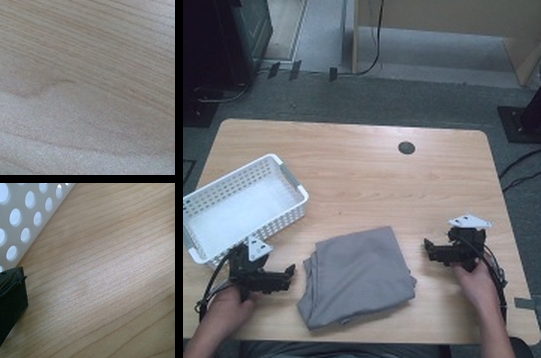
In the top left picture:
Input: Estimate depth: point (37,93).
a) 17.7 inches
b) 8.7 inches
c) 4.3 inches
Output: c)
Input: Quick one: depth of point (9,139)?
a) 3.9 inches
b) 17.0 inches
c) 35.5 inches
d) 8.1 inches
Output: a)
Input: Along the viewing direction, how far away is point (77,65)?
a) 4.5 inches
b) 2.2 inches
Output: a)
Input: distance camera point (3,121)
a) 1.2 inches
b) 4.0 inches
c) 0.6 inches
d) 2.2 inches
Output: b)
